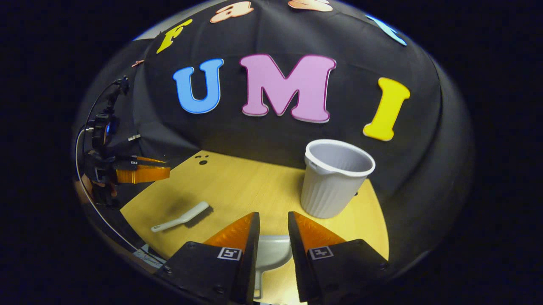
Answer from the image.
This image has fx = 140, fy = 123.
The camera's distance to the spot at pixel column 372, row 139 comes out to 44.8 cm.
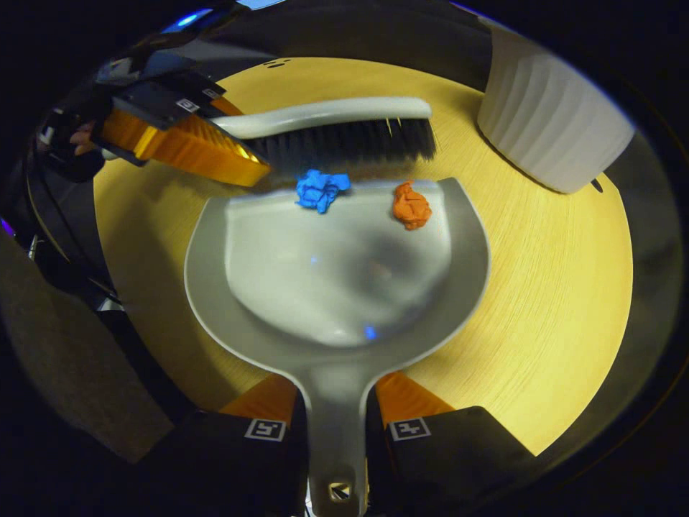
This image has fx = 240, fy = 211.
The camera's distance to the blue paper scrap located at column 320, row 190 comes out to 17.3 cm.
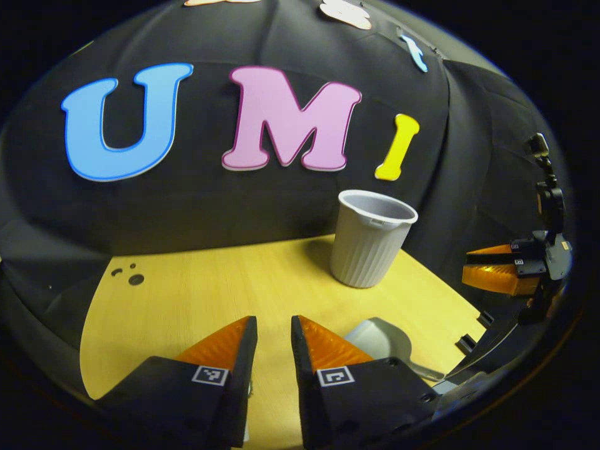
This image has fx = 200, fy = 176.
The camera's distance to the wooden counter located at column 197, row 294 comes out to 36.4 cm.
